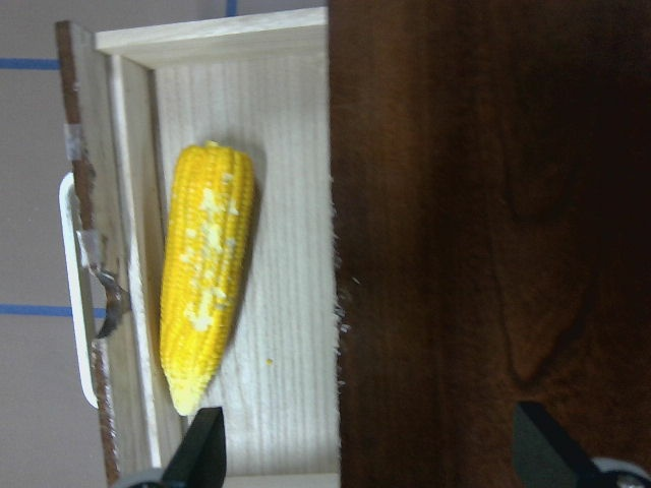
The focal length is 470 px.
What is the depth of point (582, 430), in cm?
25.1
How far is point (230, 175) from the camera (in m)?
0.29
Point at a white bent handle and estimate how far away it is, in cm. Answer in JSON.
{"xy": [73, 259], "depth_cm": 31.4}
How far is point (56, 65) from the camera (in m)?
0.45
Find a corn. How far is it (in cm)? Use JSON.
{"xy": [214, 175], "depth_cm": 28.8}
